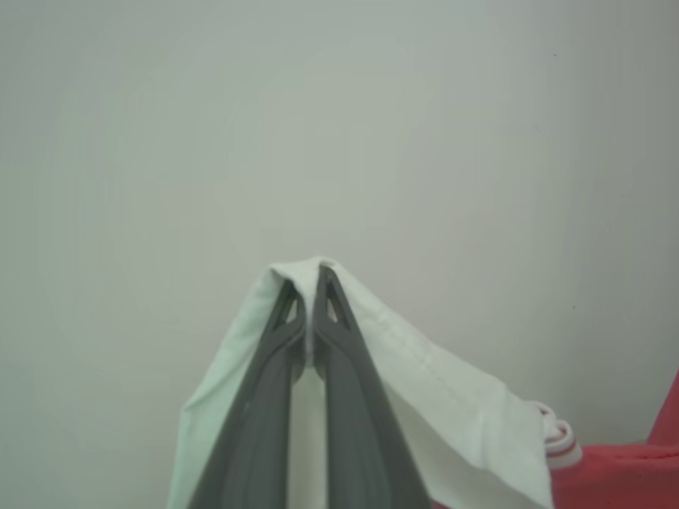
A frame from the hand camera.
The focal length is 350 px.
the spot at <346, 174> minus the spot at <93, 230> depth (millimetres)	118
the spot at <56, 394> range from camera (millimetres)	316
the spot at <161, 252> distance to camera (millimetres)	356
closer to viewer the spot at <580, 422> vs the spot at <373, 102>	spot at <373, 102>
